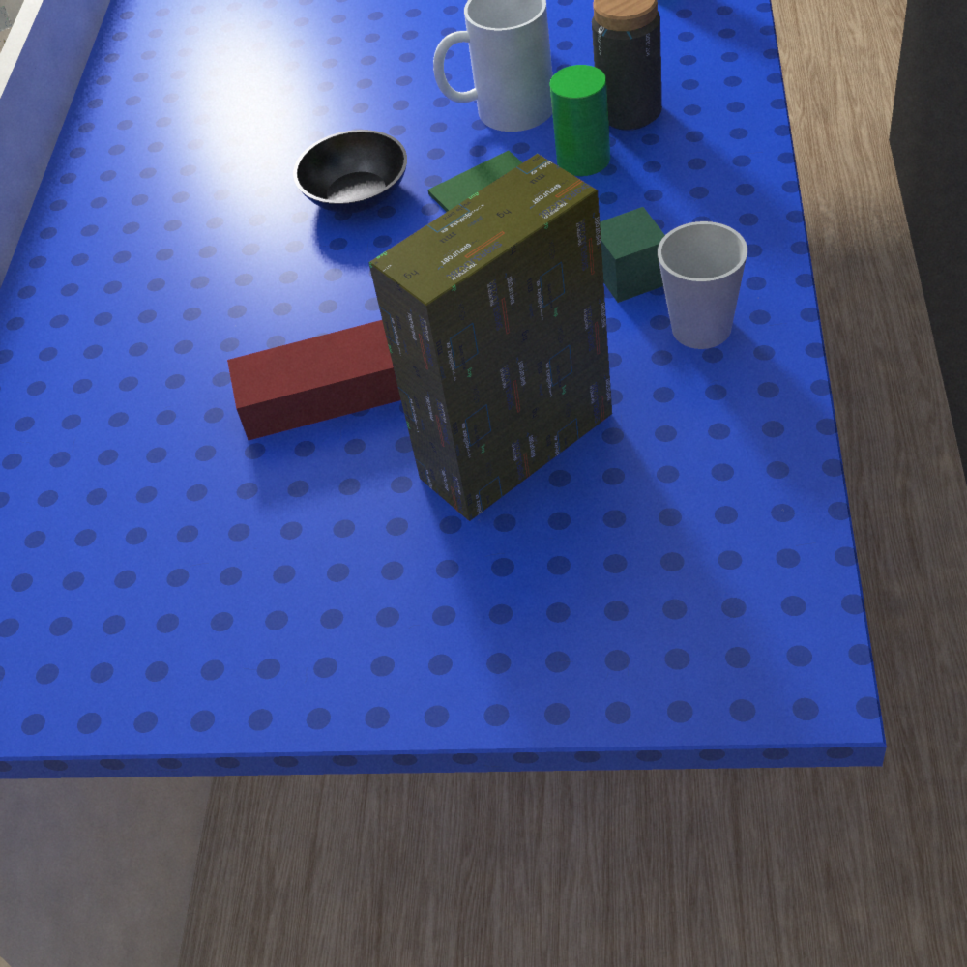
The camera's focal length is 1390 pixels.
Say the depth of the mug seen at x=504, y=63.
126.3 cm
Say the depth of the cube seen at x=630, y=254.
112.4 cm
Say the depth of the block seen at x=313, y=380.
108.7 cm
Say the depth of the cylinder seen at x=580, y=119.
121.8 cm
